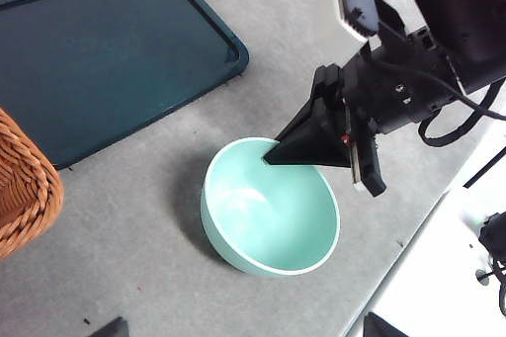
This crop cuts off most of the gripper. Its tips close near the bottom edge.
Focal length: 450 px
Prompt: Would the hand remain short of the tray at (x=92, y=61) following a 710 millimeters forward move along its axis?
Response: no

Prompt: How should I move — left/right, up/down — so the gripper aims at the tray at (x=92, y=61)? Roughly is fine.
Response: 141 millimeters left, then 63 millimeters up

